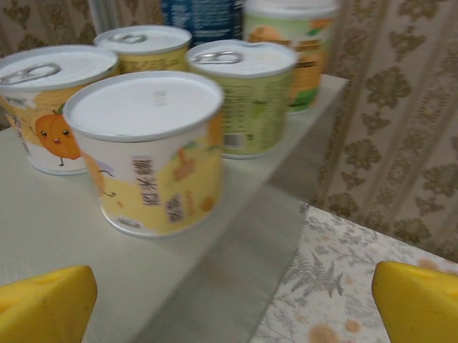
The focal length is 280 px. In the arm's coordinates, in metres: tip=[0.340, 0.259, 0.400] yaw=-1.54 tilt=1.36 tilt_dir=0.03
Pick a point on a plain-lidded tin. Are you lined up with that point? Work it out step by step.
Plain-lidded tin: at (252, 73)
Where the gripper would land if lowered vertically: (233, 323)
Error right in the picture ≈ 0.012 m
Error up in the picture ≈ 0.113 m
Picture right, in the arm's axes = (cos(yaw), sin(yaw)) = (cos(-1.54), sin(-1.54)) = (0.031, -1.000)
Picture up, in the arm's axes = (-sin(yaw), cos(yaw)) = (1.000, 0.031)
Move = error right × picture right + error up × picture up = 0.012 × (0.031, -1.000) + 0.113 × (1.000, 0.031) = (0.113, -0.008) m
New position = tip + move = (0.340, 0.259) + (0.113, -0.008) = (0.453, 0.251) m
Length of the move = √(0.113² + (-0.008)²) = 0.113 m
Lined up (within 0.02 m)? 0.113 ≥ 0.02, so no
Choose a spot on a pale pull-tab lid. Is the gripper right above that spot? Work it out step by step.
Pale pull-tab lid: at (225, 57)
Where the gripper would land if lowered vertically: (233, 323)
Error right in the picture ≈ -0.005 m
Error up in the picture ≈ 0.146 m
Picture right, in the arm's axes = (cos(yaw), sin(yaw)) = (cos(-1.54), sin(-1.54)) = (0.031, -1.000)
Picture up, in the arm's axes = (-sin(yaw), cos(yaw)) = (1.000, 0.031)
Move = error right × picture right + error up × picture up = -0.005 × (0.031, -1.000) + 0.146 × (1.000, 0.031) = (0.146, 0.010) m
New position = tip + move = (0.340, 0.259) + (0.146, 0.010) = (0.486, 0.269) m
Length of the move = √(0.146² + 0.010²) = 0.146 m
Lined up (within 0.02 m)? 0.146 ≥ 0.02, so no
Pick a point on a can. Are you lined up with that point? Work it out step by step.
Can: at (40, 78)
Where the gripper would land if lowered vertically: (233, 323)
Error right in the picture ≈ -0.113 m
Error up in the picture ≈ 0.111 m
Picture right, in the arm's axes = (cos(yaw), sin(yaw)) = (cos(-1.54), sin(-1.54)) = (0.031, -1.000)
Picture up, in the arm's axes = (-sin(yaw), cos(yaw)) = (1.000, 0.031)
Move = error right × picture right + error up × picture up = -0.113 × (0.031, -1.000) + 0.111 × (1.000, 0.031) = (0.107, 0.116) m
New position = tip + move = (0.340, 0.259) + (0.107, 0.116) = (0.447, 0.375) m
Length of the move = √(0.107² + 0.116²) = 0.158 m
Lined up (within 0.02 m)? 0.158 ≥ 0.02, so no
